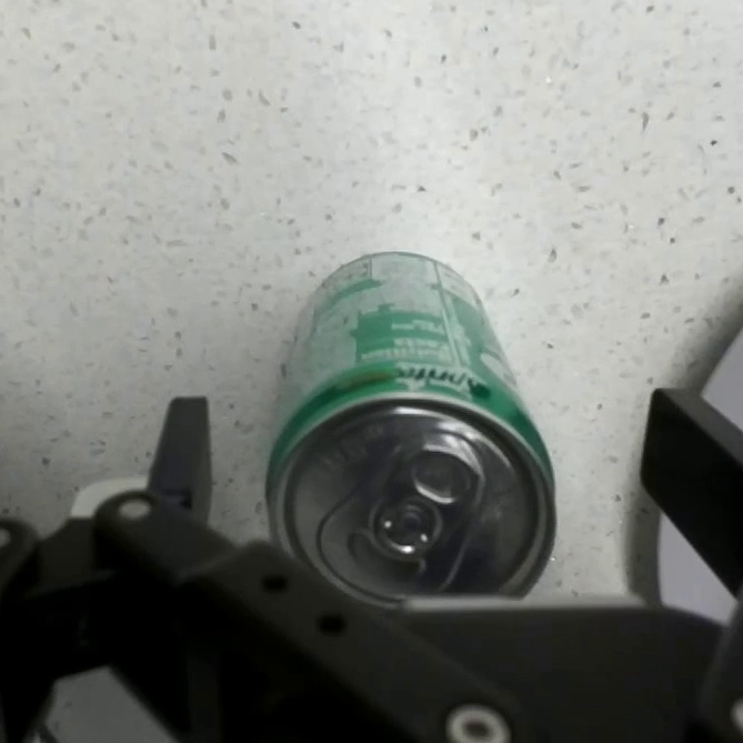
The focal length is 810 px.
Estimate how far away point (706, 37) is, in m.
0.212
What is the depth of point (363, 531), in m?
0.156
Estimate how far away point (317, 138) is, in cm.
23.2
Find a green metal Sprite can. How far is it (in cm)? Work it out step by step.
Pixel: (408, 463)
Edge pixels: (278, 434), (530, 419)
Apparent size = sqrt((530 - 278)^2 + (434 - 419)^2) = 252 px
True size: about 4.8 cm
Distance from the camera = focal length * true size / apparent size = 810 * 4.8 / 252 = 15.4 cm
